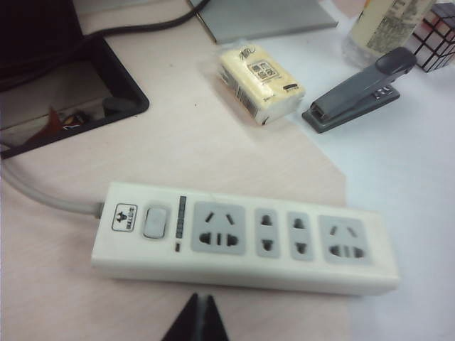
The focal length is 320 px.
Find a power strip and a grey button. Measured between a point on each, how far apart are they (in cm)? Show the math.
Power strip: at (160, 234), depth ~ 19.8 cm
Grey button: at (155, 219), depth ~ 20.2 cm
Offset in the image plane ~ 0.9 cm
Depth offset = 20.2 - 19.8 = 0.4 cm
Straight-line distance = sqrt(offset in the image plane**2 + depth offset**2) = sqrt(0.9**2 + 0.4**2) = 1.0 cm
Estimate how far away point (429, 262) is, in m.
0.27
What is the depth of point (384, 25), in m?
0.35
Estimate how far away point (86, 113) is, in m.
0.28
